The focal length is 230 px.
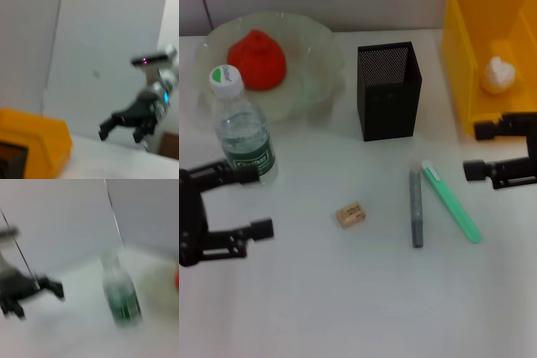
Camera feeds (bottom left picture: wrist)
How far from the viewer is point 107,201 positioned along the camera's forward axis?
3.002ft

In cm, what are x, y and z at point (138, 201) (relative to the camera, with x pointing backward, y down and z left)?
(-77.3, -23.0, -16.6)

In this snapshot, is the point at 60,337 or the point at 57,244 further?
the point at 57,244

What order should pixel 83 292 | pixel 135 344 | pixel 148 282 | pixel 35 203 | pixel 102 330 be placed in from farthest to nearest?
pixel 35 203 → pixel 83 292 → pixel 148 282 → pixel 102 330 → pixel 135 344

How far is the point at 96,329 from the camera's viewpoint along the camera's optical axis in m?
0.505

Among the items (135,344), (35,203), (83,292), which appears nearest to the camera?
(135,344)

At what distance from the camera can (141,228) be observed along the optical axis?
2.713ft

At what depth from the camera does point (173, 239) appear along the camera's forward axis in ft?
2.318

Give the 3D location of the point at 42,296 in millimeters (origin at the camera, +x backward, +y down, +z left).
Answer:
(-768, 93, 158)

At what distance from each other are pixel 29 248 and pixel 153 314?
21.25 inches

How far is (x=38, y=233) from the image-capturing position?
849 mm

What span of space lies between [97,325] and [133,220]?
0.473 metres

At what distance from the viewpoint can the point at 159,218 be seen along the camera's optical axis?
71.7 centimetres

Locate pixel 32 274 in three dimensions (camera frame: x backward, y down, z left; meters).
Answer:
(-0.886, 0.023, 0.221)

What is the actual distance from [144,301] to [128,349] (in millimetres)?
157

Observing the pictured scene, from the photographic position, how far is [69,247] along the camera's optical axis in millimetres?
908

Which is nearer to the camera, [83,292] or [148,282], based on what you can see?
[148,282]

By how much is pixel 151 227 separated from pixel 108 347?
0.475 metres

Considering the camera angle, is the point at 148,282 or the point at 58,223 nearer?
the point at 148,282

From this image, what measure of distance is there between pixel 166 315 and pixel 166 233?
332 mm

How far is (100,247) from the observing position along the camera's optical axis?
95.8 centimetres

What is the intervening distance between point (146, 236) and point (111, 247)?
7.56 inches

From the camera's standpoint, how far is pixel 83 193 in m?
0.870
